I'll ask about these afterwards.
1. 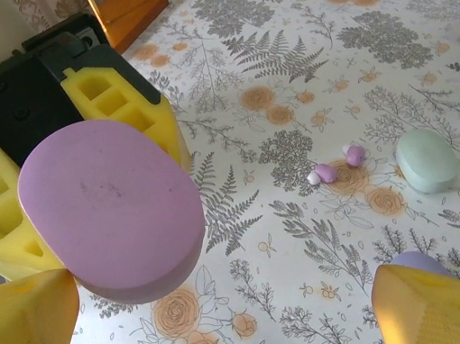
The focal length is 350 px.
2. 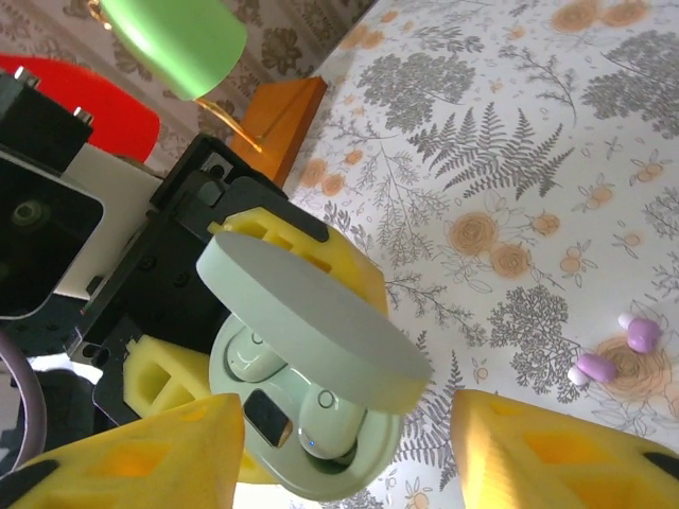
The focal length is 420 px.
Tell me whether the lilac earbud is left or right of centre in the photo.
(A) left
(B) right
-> (B) right
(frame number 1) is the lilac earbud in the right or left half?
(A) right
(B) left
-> (A) right
